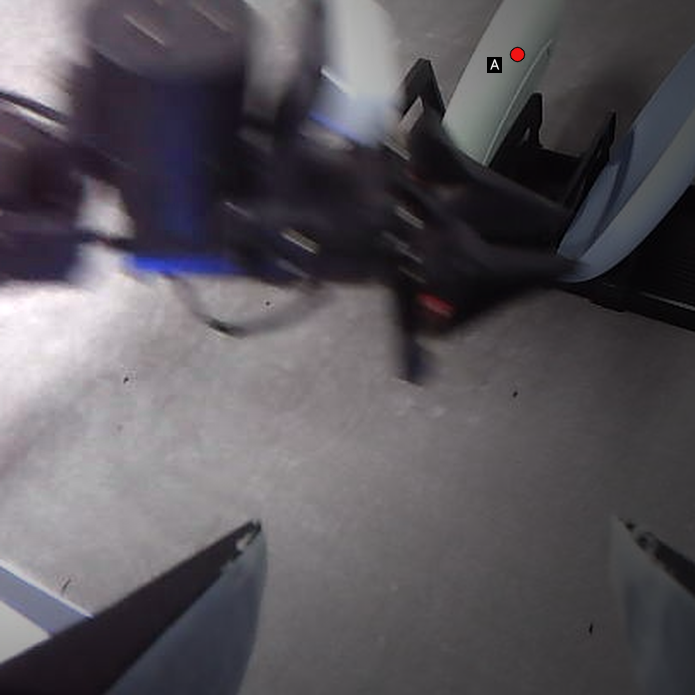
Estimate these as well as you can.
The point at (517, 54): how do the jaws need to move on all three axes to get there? 3.8 centimeters right, 9.2 centimeters up and 37.0 centimeters forward.
